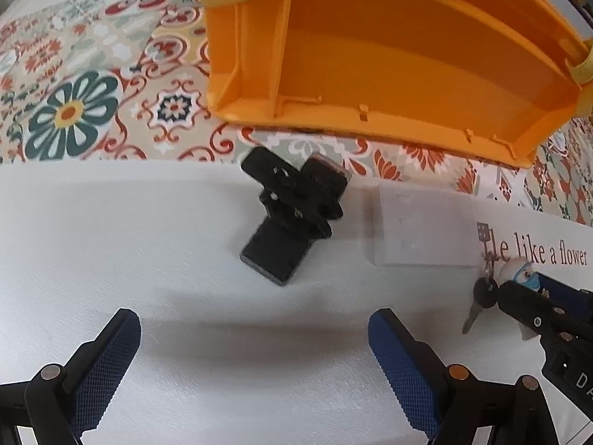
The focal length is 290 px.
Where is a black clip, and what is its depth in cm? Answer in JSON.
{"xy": [301, 202], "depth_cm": 12.0}
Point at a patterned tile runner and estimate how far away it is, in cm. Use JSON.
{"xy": [98, 76], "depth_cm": 19.8}
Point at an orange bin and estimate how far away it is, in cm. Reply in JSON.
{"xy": [367, 48], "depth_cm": 12.2}
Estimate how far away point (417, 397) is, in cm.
6.5
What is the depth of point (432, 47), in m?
0.110
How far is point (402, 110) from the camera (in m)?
0.166
